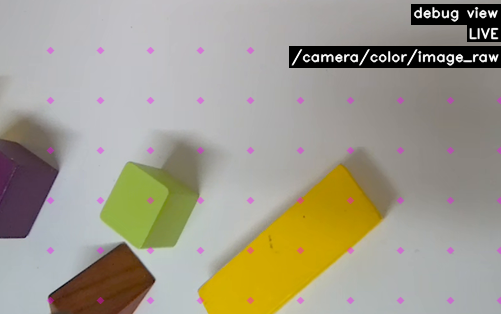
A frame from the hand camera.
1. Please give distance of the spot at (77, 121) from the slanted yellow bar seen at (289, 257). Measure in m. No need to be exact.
around 0.16m
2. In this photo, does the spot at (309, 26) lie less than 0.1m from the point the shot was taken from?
no
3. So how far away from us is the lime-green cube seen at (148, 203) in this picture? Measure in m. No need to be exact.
around 0.22m
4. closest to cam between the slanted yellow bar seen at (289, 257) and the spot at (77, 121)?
the slanted yellow bar seen at (289, 257)
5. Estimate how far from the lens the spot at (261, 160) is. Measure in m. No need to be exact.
around 0.23m
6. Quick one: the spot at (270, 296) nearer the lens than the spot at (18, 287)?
yes
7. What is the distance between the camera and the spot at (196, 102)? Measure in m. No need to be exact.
around 0.25m
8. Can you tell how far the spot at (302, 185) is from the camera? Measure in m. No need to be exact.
around 0.22m
